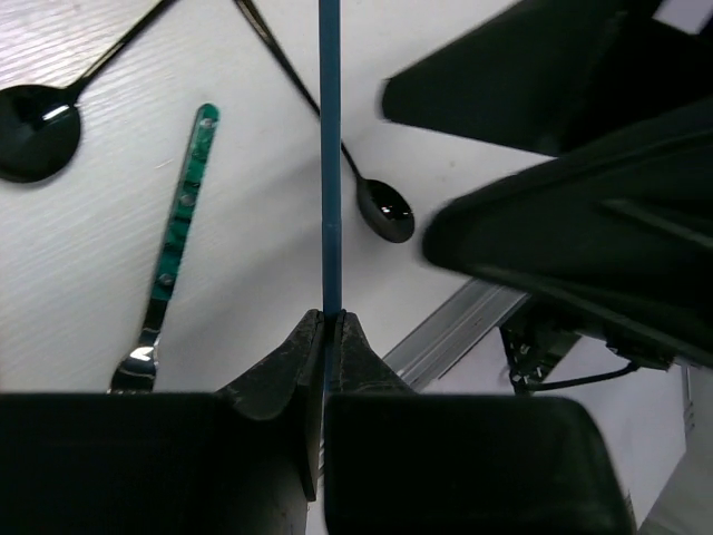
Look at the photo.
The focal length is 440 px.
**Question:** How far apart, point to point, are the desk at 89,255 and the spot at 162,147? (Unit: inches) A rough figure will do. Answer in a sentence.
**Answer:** From the desk at 89,255 to the spot at 162,147 it is 3 in.

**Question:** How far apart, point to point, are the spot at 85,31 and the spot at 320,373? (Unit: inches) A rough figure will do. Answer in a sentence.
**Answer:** From the spot at 85,31 to the spot at 320,373 it is 9 in.

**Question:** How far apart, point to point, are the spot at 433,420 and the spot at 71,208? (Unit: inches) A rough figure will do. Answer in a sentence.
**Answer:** From the spot at 433,420 to the spot at 71,208 it is 10 in.

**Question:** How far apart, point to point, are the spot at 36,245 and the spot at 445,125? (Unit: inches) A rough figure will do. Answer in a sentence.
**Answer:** From the spot at 36,245 to the spot at 445,125 it is 8 in.

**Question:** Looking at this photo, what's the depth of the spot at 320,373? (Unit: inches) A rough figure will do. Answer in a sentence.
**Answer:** Seen from the camera, the spot at 320,373 lies at a depth of 5 in.

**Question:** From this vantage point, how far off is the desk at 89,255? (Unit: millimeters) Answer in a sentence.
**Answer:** The z-distance from the camera to the desk at 89,255 is 233 mm.

